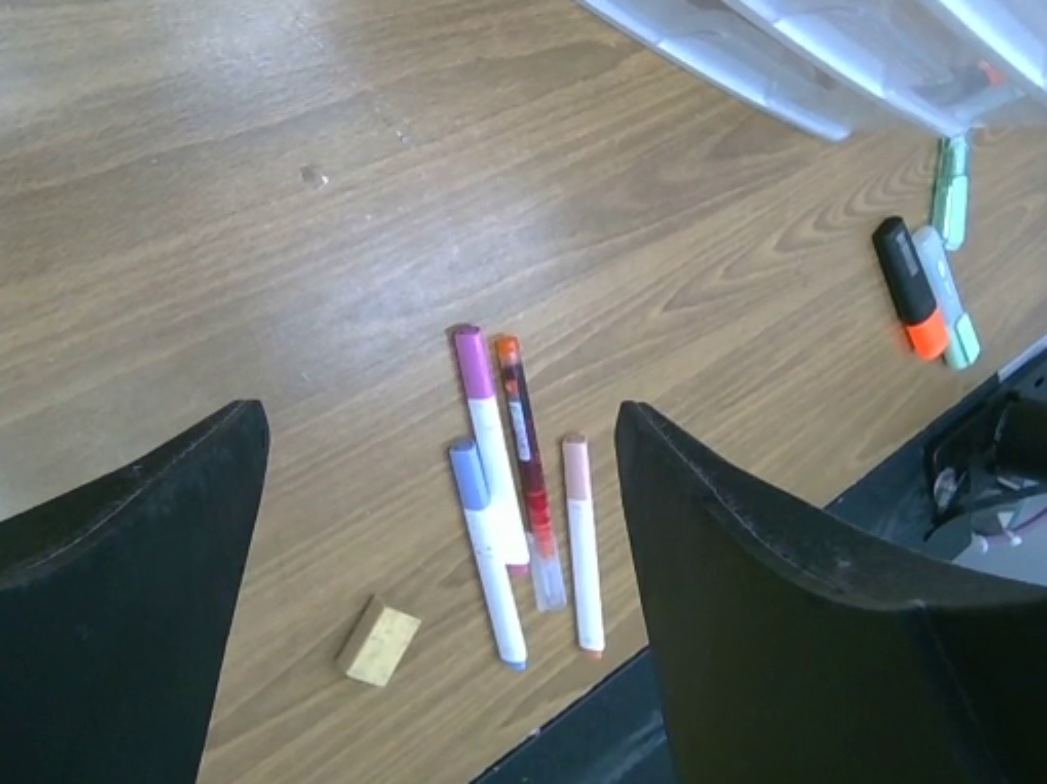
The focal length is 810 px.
Relative to the marker at 475,501, how far left/right, up/down and forward/back is the tan eraser at 370,657, using the camera's directions? left: 1.7 inches; down: 2.4 inches; back: 0.8 inches
Quick one: the tan eraser narrower than 0.4 inches? Yes or no? no
